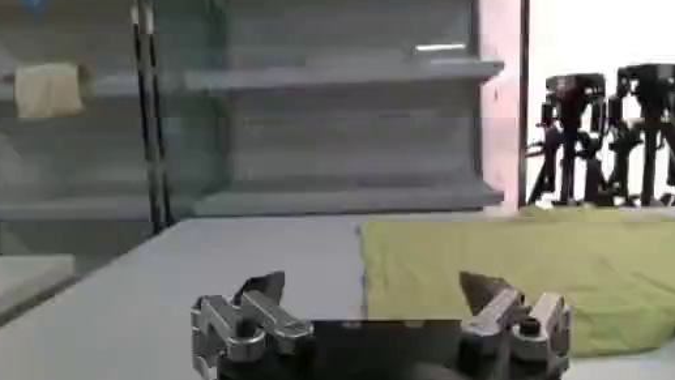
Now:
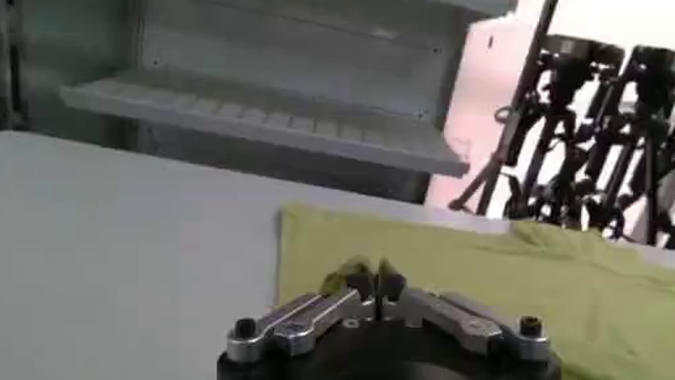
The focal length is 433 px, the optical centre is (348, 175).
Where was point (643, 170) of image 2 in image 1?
[673, 167]
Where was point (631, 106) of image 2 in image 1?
[637, 115]
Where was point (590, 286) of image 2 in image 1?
[574, 231]
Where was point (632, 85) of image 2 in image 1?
[631, 98]
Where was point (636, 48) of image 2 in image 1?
[619, 70]
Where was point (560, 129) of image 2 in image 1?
[578, 149]
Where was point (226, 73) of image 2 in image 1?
[300, 172]
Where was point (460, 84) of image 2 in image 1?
[484, 134]
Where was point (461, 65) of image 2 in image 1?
[482, 120]
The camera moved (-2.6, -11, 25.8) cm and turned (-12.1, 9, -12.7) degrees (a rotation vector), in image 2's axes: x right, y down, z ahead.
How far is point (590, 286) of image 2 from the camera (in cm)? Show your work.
Same point in image 1: (574, 231)
Lens distortion: small
Without the rotation = (574, 231) rotated by (12.1, -9, 12.7) degrees = (485, 177)
Shift in y = 177 − 286 = -109 px
Pixels from centre = 177 − 175 = 2 px
Depth = (focal length × move down − pixels from centre × move ahead) ÷ shift = (433 × (-11) − 2 × 25.8) ÷ (-109) = (-4763 − 51.6) ÷ (-109) = -4814.6 ÷ (-109) = 44.2 cm
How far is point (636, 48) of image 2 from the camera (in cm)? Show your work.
Same point in image 1: (619, 70)
Lens distortion: small
Without the rotation = (619, 70) rotated by (12.1, -9, 12.7) degrees = (570, 36)
Shift in x = 570 − 636 = -66 px
Pixels from centre = 570 − 348 = 222 px
Depth = (focal length × move right − pixels from centre × move ahead) ÷ shift = (433 × (-2.6) − 222 × 25.8) ÷ (-66) = (-1125.8 − 5727.6) ÷ (-66) = -6853.4 ÷ (-66) = 103.8 cm
